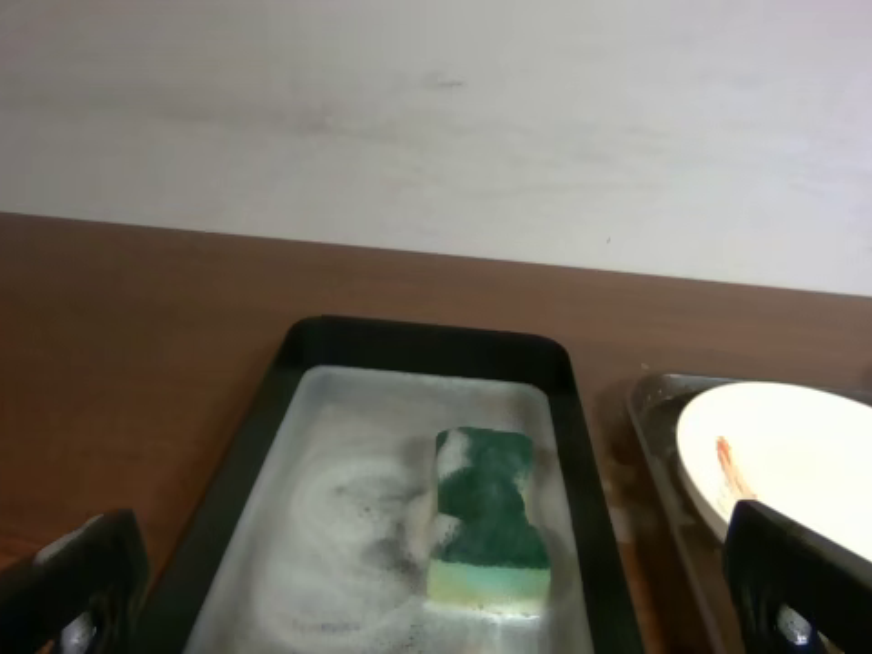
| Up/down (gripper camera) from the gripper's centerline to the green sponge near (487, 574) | down |
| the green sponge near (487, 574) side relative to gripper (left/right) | right |
